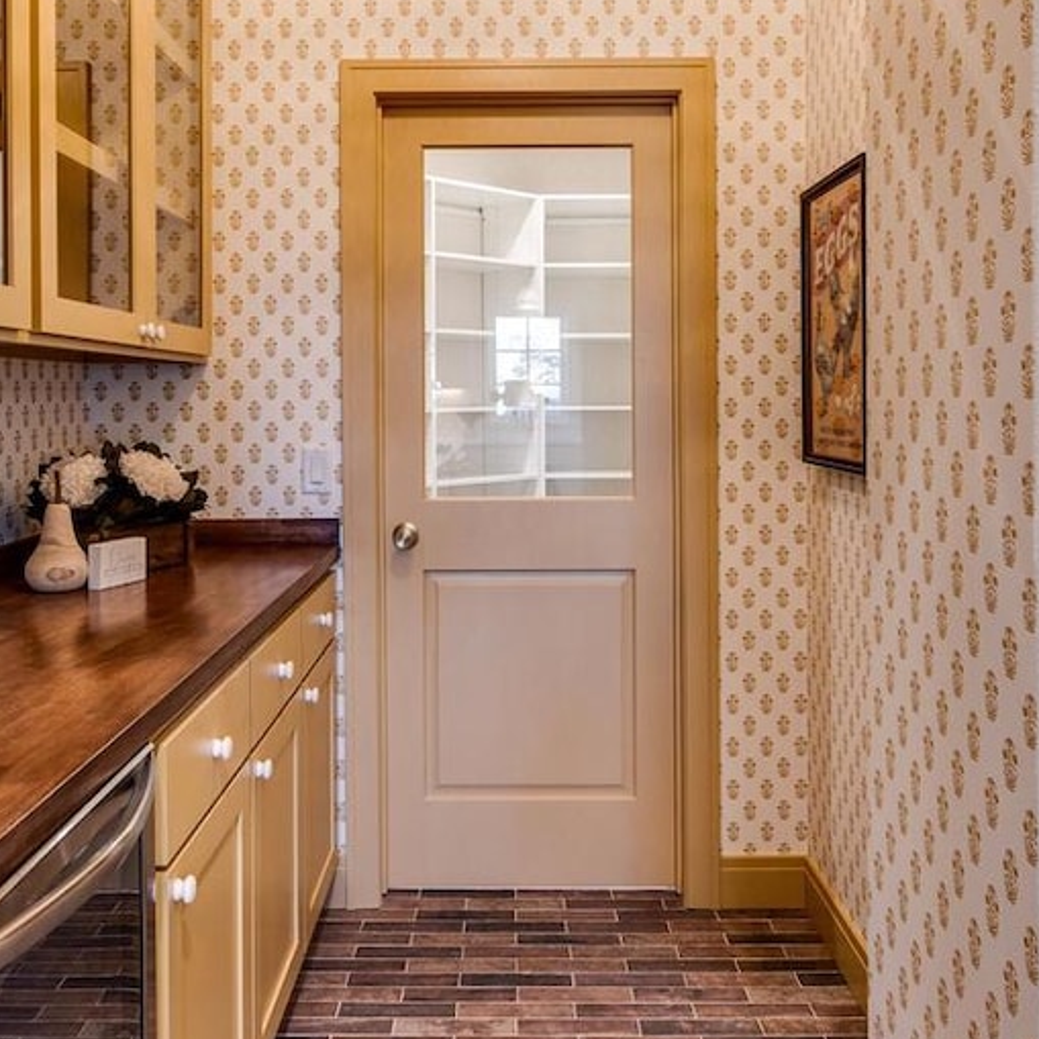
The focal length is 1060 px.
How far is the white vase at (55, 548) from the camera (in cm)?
211.9
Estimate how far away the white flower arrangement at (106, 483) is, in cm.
231.4
